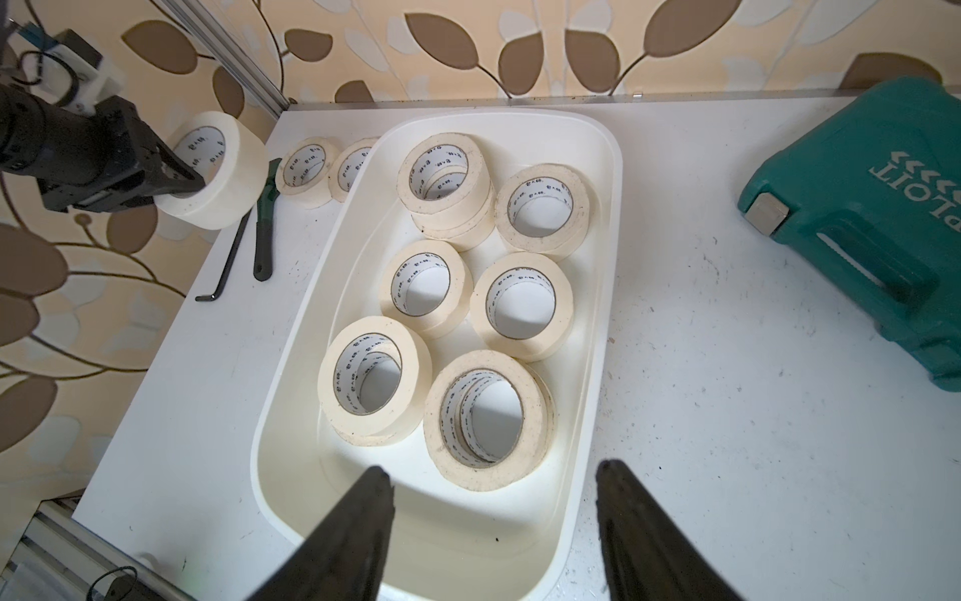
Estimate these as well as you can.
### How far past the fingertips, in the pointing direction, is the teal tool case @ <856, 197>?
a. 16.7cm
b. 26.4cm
b

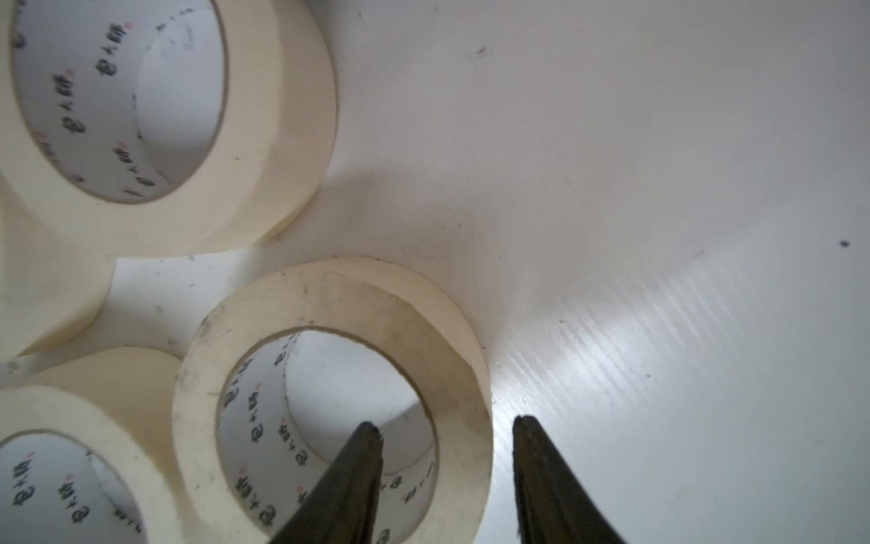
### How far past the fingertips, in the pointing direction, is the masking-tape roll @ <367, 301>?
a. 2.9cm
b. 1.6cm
b

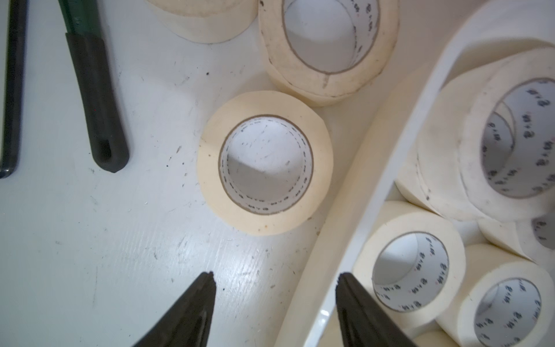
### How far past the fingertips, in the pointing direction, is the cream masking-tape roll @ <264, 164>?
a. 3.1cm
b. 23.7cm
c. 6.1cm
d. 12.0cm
d

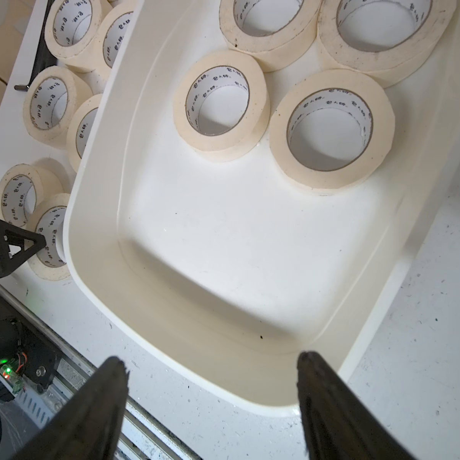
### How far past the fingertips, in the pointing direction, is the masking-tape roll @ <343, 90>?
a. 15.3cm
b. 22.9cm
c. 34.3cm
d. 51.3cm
b

